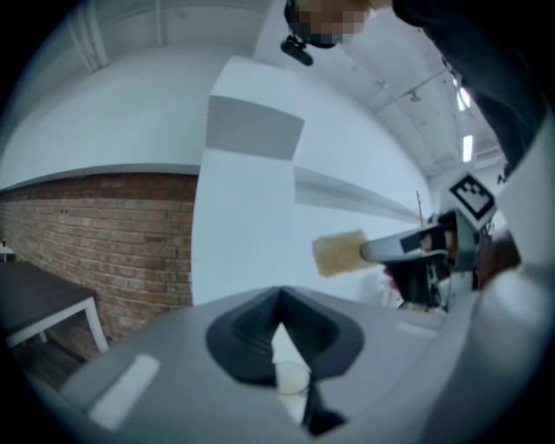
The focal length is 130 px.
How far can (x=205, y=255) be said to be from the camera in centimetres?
40.2

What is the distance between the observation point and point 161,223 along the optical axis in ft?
1.607

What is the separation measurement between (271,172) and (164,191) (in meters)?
0.523

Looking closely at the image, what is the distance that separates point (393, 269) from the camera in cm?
12.0

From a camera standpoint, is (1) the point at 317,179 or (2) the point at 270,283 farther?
(1) the point at 317,179

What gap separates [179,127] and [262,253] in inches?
27.03

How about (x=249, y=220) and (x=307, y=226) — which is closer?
(x=249, y=220)

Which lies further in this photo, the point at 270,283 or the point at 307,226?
the point at 307,226

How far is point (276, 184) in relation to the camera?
0.531m

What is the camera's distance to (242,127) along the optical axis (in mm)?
438

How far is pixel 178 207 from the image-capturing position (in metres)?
0.526

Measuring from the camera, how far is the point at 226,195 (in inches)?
17.83

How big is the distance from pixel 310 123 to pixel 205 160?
2.270 feet

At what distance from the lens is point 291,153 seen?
0.558 m

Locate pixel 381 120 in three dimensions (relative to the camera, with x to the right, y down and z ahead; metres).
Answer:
(1.575, -1.530, 1.373)

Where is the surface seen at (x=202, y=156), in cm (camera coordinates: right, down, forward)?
(-31.4, -27.0, 46.6)

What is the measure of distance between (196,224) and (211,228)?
0.177 feet
